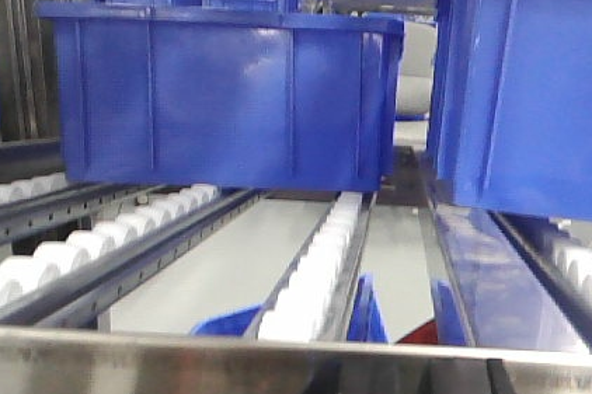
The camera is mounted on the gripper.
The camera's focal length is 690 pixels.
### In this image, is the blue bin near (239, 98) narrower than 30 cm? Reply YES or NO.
YES.

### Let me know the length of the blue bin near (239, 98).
32.3 cm.

